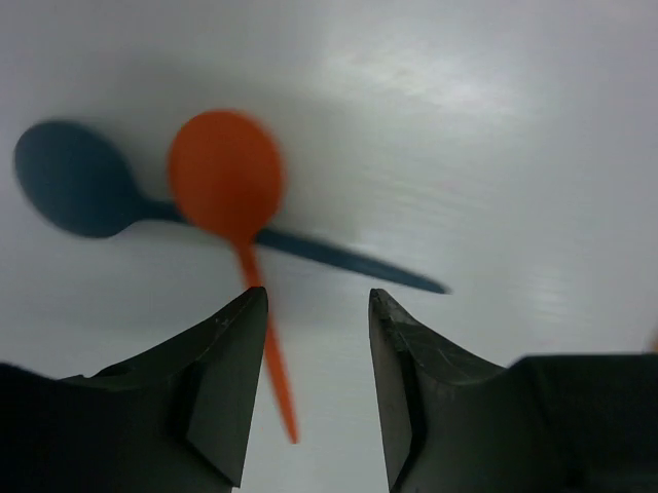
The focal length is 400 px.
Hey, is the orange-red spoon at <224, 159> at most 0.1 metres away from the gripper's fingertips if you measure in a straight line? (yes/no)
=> yes
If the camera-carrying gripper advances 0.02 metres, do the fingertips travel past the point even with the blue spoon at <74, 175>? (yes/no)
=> no
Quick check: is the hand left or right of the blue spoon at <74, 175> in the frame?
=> right
